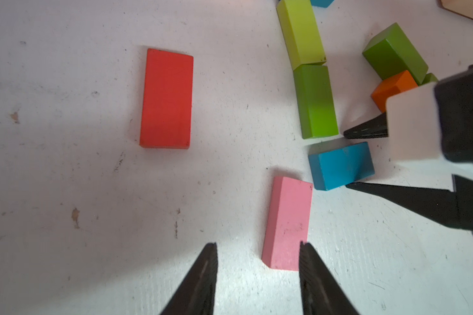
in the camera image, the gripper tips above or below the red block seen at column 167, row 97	below
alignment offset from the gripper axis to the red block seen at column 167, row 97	left: 58 mm / up: 44 mm
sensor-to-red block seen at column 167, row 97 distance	141 mm
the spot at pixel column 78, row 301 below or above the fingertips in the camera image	below
